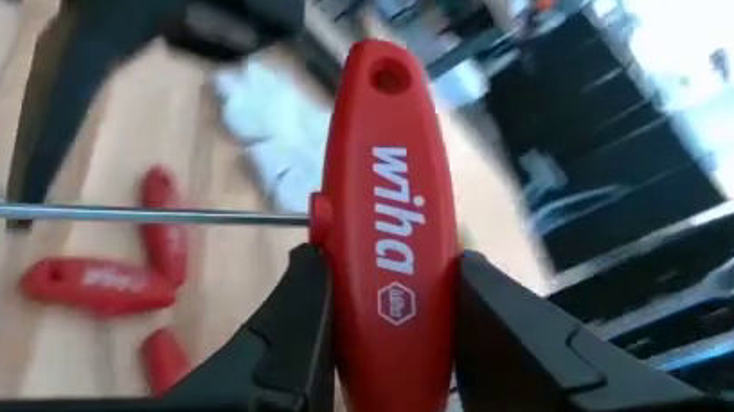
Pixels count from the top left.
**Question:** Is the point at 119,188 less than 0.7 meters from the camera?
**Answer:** Yes.

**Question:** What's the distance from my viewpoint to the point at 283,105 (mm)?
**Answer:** Roughly 536 millimeters.

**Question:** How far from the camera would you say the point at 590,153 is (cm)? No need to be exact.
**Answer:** Roughly 373 centimeters.

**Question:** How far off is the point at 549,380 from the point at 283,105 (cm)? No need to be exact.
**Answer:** Roughly 49 centimeters.

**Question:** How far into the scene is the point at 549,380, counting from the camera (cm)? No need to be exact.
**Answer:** Roughly 6 centimeters.

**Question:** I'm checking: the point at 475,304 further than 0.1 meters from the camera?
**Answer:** No.

